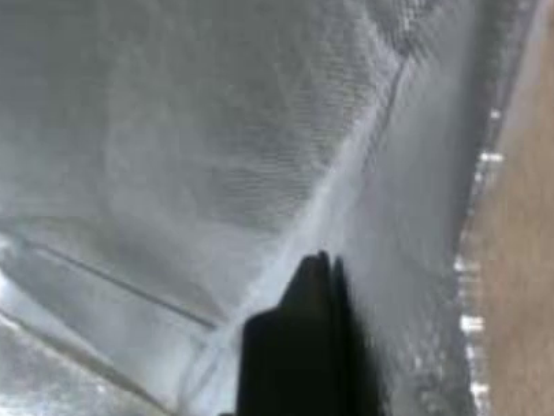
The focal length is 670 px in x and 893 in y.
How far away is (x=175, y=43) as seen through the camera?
17.6 centimetres

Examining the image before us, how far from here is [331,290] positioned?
12.7 cm

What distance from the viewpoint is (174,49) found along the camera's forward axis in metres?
0.18

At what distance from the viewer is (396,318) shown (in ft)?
0.35

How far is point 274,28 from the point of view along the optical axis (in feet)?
0.53

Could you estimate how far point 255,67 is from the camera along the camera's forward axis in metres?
0.17

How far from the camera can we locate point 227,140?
0.19 metres

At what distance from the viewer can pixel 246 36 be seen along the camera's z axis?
0.17m
